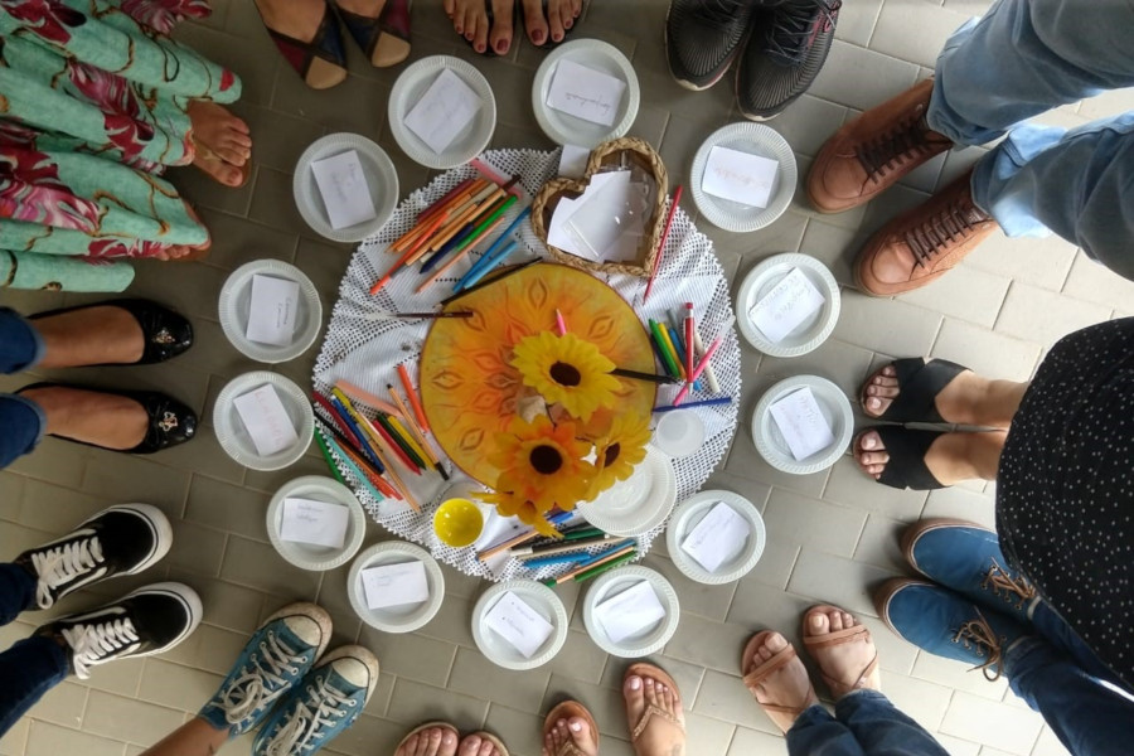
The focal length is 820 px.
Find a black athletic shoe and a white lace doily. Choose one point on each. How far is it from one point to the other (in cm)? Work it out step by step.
Black athletic shoe: pixel (129, 626), depth ≈ 118.4 cm
White lace doily: pixel (405, 343), depth ≈ 115.8 cm
Difference across the image ≈ 57.5 cm
Depth difference = 118.4 − 115.8 = 2.6 cm
Total distance = √(difference across the image² + depth difference²) = √(57.5² + 2.6²) = 57.6 cm
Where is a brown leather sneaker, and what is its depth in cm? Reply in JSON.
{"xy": [875, 151], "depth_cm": 114.3}
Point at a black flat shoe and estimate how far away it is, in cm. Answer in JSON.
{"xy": [153, 326], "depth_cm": 116.7}
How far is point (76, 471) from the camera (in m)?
1.235
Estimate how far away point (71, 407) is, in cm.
113.9
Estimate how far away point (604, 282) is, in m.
1.155
